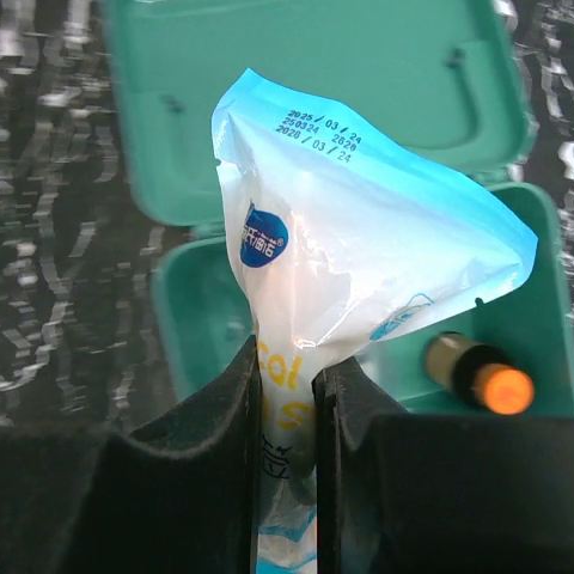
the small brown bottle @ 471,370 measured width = 4.2 centimetres
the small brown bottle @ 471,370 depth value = 31.1 centimetres
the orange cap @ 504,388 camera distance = 28.9 centimetres
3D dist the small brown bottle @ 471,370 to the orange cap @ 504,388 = 2.6 centimetres
